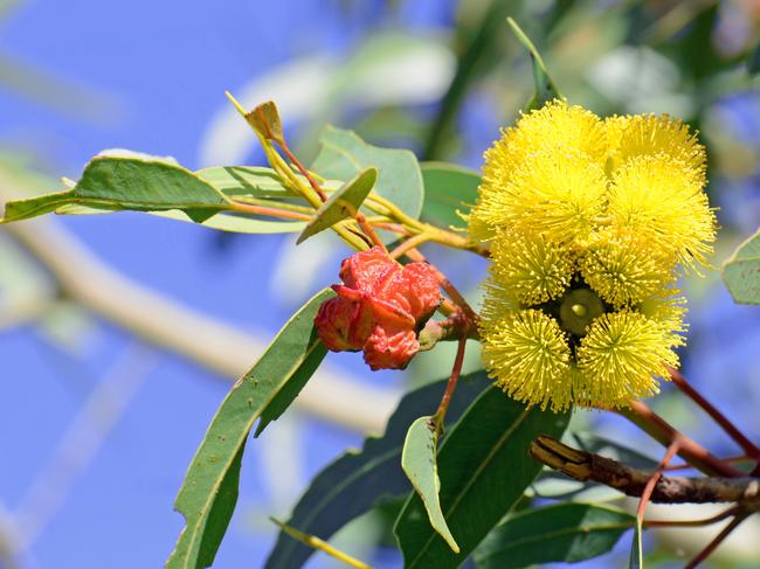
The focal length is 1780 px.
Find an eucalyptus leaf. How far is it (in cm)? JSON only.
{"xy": [426, 472], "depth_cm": 42.9}
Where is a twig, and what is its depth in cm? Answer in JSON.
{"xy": [671, 435], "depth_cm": 49.1}
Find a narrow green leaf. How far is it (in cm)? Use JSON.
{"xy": [145, 184], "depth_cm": 44.4}
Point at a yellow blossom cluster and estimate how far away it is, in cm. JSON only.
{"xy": [589, 252], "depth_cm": 43.8}
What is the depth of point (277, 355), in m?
0.458
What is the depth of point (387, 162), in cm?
53.5
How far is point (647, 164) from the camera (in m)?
0.444
